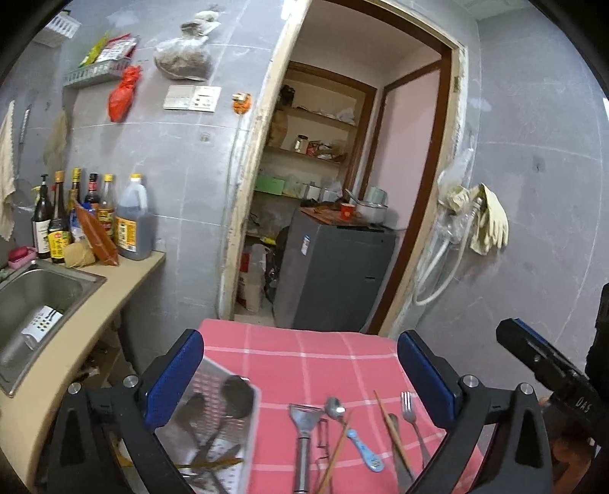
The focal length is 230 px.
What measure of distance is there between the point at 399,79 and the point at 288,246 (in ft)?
5.168

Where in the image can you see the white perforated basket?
(244, 433)

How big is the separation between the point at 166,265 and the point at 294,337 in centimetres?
51.5

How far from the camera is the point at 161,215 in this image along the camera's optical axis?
2.084 ft

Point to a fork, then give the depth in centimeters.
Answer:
[409,410], 32.4 centimeters

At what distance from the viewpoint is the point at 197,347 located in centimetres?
9.9

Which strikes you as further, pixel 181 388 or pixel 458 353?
pixel 458 353

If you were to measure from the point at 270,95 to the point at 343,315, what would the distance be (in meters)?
1.190

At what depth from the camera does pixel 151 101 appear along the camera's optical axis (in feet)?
1.580

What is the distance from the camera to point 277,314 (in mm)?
1627

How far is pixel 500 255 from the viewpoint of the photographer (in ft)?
1.932

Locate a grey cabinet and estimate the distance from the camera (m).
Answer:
(334,274), 1.232 m

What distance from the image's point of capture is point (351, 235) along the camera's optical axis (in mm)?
1173

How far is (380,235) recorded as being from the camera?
122.5cm

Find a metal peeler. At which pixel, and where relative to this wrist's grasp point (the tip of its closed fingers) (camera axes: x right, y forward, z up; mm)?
(302, 436), offset (2, 127, -200)

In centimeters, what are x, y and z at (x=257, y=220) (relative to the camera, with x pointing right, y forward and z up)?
(-38.4, 201.3, 39.3)

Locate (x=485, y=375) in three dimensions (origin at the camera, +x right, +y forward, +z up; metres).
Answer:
(0.630, 0.546, -0.378)

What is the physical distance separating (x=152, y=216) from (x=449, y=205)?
1011 millimetres

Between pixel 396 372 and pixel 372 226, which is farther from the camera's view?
pixel 372 226

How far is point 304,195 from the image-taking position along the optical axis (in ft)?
6.217

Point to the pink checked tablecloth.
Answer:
[289,350]

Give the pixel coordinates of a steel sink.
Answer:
(42, 296)

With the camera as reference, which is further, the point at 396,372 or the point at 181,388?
the point at 396,372
